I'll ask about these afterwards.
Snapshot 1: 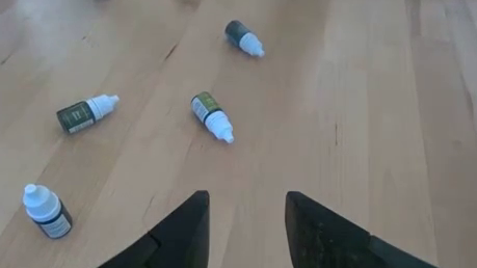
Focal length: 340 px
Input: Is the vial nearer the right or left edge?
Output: left
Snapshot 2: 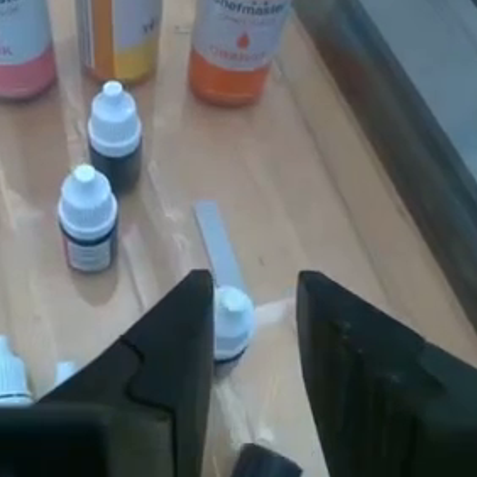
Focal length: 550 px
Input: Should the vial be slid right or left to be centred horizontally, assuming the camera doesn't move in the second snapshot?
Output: right
